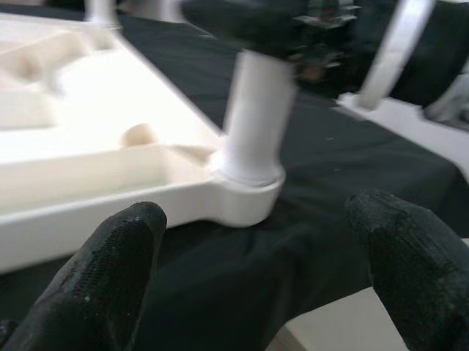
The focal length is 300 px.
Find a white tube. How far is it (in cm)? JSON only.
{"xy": [262, 94], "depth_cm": 20.1}
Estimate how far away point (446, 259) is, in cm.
6.2
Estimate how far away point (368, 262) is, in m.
0.085
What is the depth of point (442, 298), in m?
0.060
